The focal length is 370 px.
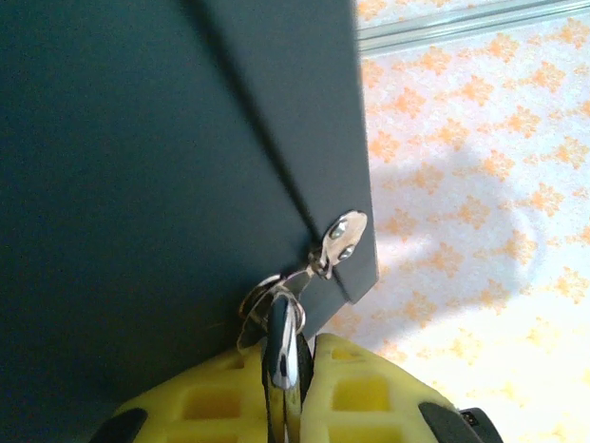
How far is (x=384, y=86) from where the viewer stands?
68.2 centimetres

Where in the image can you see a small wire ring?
(257, 297)

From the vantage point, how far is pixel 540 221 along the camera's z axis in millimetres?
625

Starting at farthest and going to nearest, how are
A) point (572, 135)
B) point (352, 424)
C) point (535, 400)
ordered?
1. point (572, 135)
2. point (535, 400)
3. point (352, 424)

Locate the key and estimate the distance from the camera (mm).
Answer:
(281, 338), 67 mm

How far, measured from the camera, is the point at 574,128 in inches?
25.44

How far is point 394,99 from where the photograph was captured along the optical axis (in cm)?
67.7

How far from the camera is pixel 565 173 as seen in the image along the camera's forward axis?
0.635m

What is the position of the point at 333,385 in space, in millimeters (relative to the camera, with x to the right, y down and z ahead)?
(7, 31, 70)

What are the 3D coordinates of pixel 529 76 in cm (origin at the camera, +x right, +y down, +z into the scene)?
(41.7, -25.8, 66.7)

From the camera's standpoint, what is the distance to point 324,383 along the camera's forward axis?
7.0 cm

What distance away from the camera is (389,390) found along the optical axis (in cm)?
6.8

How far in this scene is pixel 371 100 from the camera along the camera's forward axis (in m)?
0.680

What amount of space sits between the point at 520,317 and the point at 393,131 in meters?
0.372

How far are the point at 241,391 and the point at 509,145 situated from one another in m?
0.714

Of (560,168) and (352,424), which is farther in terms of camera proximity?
(560,168)

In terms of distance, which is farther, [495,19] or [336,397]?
[495,19]

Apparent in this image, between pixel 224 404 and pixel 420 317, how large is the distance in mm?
595

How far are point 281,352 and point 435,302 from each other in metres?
0.606
